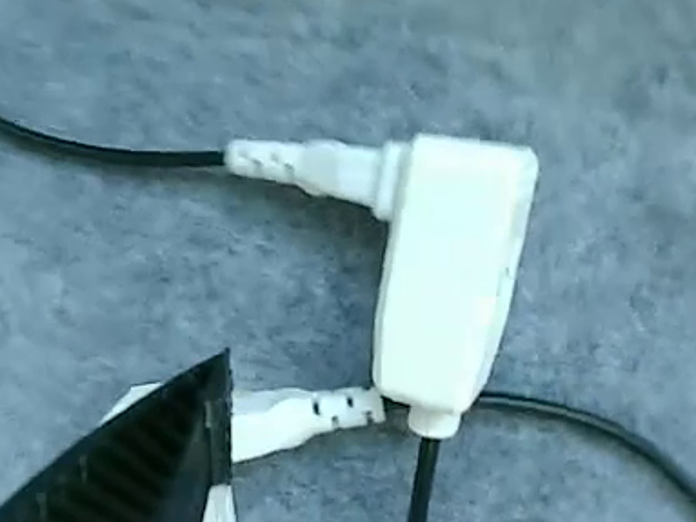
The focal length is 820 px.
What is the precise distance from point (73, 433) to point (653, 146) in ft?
0.468

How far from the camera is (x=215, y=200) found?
0.583ft

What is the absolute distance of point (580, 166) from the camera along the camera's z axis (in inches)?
6.45

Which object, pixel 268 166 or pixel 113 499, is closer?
pixel 113 499

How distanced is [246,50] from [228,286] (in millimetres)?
51

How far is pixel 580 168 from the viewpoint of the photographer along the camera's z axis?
164 millimetres

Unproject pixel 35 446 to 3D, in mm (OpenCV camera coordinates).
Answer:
(-77, 46, 196)

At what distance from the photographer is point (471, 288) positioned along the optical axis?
14.3 cm

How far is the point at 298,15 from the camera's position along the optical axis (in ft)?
0.550

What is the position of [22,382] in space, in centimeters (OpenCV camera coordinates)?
(-7.9, 3.0, 19.4)

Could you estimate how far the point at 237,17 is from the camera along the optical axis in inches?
6.69

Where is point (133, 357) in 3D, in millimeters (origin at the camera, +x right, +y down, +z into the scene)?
(-50, 22, 187)

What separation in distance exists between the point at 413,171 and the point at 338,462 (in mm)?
74

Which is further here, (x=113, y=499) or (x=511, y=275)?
(x=511, y=275)

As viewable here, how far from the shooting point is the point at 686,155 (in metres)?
0.160

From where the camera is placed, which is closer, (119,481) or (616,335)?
(119,481)

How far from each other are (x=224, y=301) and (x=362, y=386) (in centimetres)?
3.6

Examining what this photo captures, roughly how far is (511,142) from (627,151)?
0.070 feet

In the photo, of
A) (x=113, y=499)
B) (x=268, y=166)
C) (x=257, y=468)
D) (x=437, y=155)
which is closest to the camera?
(x=113, y=499)

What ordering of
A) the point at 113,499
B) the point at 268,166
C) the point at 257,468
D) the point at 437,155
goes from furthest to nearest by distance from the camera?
the point at 257,468 > the point at 268,166 > the point at 437,155 > the point at 113,499

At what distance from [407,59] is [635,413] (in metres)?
0.084

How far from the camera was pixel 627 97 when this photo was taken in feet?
0.525

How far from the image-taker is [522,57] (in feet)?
0.531
